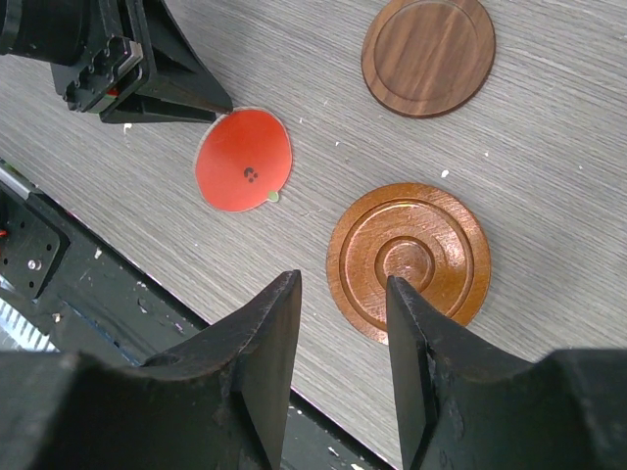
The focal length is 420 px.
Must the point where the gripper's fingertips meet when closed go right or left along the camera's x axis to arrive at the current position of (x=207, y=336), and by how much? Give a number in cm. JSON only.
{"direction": "left", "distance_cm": 3.2}

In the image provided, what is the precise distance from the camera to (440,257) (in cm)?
27.0

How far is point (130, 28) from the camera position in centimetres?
26.2

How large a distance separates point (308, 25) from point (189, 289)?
0.743ft

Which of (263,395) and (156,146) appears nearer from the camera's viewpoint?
(263,395)

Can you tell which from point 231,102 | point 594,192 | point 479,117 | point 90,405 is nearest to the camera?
point 90,405

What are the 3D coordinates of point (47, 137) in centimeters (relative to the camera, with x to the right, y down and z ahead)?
(-25.2, -9.3, 42.2)

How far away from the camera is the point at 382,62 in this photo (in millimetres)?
291

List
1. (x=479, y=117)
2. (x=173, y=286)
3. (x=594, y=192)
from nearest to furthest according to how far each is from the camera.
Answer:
(x=594, y=192) < (x=479, y=117) < (x=173, y=286)

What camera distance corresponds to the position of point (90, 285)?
1.288 feet

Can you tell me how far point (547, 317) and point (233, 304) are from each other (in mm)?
225

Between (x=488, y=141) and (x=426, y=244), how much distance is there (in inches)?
3.09

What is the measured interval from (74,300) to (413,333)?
390mm

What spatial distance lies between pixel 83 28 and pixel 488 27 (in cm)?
24.5

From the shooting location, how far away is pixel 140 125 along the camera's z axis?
37.9 cm

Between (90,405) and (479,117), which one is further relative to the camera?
(479,117)

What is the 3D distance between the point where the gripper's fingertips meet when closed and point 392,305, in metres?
0.032

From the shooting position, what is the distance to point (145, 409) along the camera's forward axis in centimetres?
4.6

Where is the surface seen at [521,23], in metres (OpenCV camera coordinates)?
(0.135, -0.137, 0.262)

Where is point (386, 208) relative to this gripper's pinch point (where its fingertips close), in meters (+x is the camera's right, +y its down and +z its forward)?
(0.040, -0.036, 0.134)

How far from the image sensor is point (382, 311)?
0.284 metres

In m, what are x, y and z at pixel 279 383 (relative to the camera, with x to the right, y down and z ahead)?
(-0.008, 0.038, 0.108)

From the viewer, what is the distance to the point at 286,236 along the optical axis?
1.056 feet

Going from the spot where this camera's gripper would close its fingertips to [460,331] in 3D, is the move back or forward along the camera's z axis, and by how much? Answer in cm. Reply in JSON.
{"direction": "back", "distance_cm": 5.9}

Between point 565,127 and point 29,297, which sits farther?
point 29,297

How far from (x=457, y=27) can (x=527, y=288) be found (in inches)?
6.93

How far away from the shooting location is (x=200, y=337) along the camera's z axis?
0.300ft
